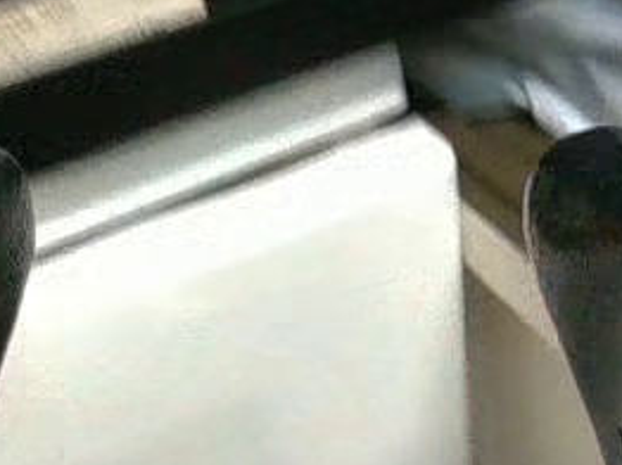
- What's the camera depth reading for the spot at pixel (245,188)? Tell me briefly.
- Somewhere near 11.3 inches.
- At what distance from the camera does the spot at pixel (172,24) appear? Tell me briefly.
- Its depth is about 9.3 inches.
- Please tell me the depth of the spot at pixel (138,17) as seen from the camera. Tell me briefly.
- Somewhere near 9.2 inches.
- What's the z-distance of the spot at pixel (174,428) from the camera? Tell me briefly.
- 11.7 inches, roughly.
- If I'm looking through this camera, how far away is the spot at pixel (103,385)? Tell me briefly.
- 10.9 inches from the camera.
